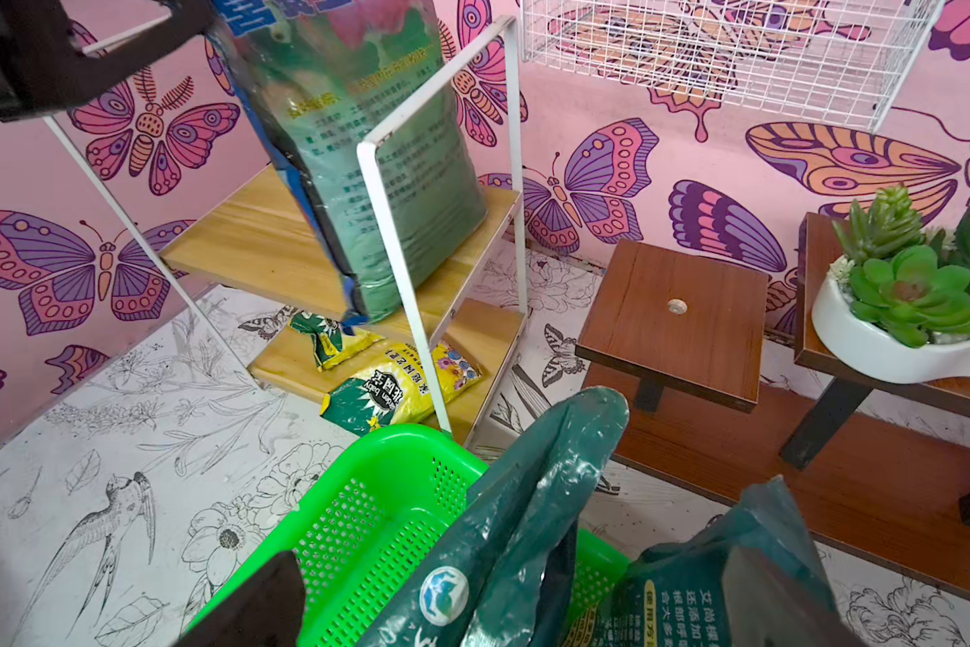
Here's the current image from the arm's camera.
Hey, is the green basket located at (371, 524) within 0.6 meters of your fingertips right now?
Yes.

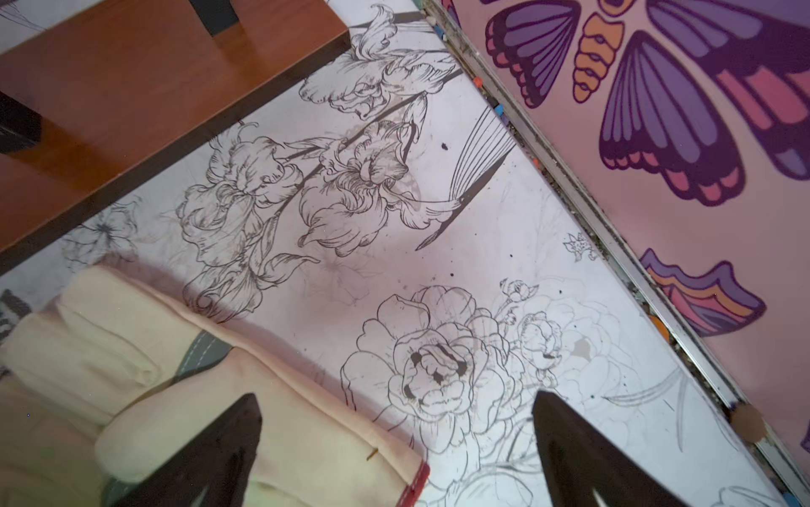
Hey, is the cream cloth located at (131, 352) within 0.07 meters of your fingertips right now?
No.

